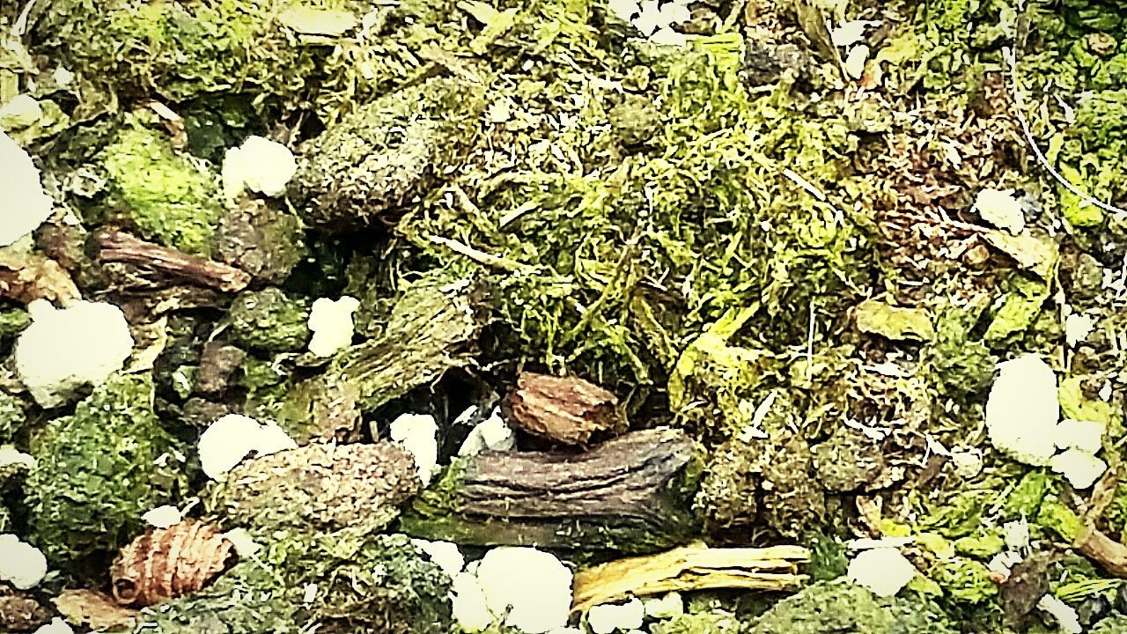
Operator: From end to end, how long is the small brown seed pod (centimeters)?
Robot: Approximately 1.0 centimeters.
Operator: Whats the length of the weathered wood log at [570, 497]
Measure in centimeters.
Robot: Approximately 2.5 centimeters.
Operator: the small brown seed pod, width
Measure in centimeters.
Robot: Approximately 0.6 centimeters.
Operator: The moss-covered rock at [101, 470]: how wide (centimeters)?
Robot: Approximately 1.3 centimeters.
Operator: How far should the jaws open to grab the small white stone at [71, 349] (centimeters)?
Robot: Approximately 0.8 centimeters.
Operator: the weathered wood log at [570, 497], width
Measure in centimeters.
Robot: Approximately 0.8 centimeters.
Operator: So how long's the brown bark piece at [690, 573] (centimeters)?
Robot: Approximately 2.0 centimeters.
